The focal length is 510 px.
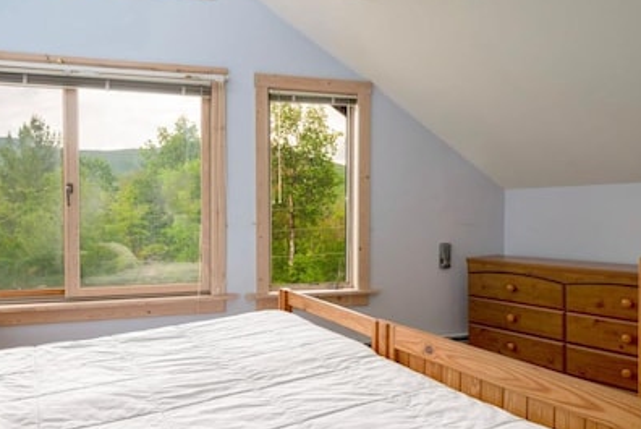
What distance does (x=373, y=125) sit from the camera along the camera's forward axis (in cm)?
356

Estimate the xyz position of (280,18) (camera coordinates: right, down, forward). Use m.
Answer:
(-0.26, -1.27, 3.35)

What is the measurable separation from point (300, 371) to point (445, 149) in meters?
2.57

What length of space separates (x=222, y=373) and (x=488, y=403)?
0.78 metres

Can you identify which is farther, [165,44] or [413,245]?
[413,245]

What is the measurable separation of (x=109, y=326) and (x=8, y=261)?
662mm

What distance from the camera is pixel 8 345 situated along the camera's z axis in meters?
2.80

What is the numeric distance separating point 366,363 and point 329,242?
6.29 ft

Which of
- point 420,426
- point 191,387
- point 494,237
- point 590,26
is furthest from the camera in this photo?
point 494,237

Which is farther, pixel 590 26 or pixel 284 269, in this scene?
pixel 284 269

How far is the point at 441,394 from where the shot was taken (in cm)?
137

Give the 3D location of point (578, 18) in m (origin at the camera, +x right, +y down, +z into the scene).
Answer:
(1.07, -0.81, 2.15)

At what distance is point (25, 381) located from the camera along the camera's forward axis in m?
1.53

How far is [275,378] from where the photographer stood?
154cm

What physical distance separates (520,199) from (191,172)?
2427mm

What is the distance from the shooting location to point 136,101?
3130mm

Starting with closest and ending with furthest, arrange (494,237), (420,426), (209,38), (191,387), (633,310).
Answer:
(420,426)
(191,387)
(633,310)
(209,38)
(494,237)

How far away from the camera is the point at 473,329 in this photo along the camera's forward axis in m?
3.65

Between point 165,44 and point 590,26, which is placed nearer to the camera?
point 590,26

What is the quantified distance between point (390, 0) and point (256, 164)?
4.13 feet

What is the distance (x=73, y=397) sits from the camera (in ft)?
4.53

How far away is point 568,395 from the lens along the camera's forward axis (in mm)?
1201

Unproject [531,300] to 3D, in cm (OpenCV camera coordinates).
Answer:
(133, 54, 323)
